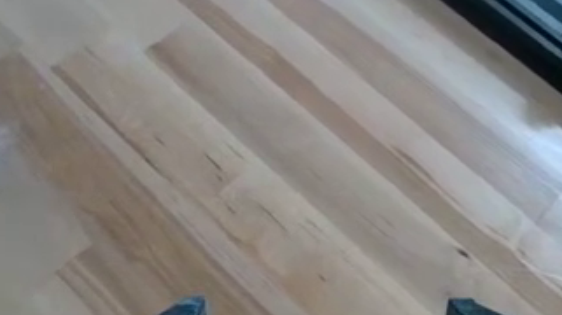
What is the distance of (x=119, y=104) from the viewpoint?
0.312 metres

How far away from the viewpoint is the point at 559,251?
0.311m

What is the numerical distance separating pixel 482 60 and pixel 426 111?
64 mm

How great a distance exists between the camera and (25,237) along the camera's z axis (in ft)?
0.868

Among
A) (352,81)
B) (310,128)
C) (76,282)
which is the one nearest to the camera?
(76,282)

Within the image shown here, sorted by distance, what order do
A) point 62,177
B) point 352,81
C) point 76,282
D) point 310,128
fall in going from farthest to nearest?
point 352,81 > point 310,128 > point 62,177 > point 76,282

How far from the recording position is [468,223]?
0.311 meters

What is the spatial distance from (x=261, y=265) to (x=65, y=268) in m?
0.093

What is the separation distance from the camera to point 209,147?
1.009 feet

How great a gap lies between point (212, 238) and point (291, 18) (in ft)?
0.520

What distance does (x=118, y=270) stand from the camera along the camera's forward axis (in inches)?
10.38

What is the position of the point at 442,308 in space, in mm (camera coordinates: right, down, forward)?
(82, 77, 281)

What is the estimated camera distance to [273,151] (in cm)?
31.3

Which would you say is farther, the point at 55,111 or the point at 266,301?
the point at 55,111

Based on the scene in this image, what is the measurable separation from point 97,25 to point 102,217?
0.405 ft

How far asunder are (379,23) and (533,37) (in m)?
0.100

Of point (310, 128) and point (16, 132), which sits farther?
point (310, 128)

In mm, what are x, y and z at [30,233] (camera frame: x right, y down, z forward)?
(-119, 36, 266)

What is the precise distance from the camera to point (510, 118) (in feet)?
1.166

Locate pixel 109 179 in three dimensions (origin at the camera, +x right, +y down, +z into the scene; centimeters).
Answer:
(-8.7, 1.2, 28.8)

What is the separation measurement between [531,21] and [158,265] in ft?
0.939

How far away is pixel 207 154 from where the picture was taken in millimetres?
305

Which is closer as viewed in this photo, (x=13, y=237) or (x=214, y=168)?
(x=13, y=237)
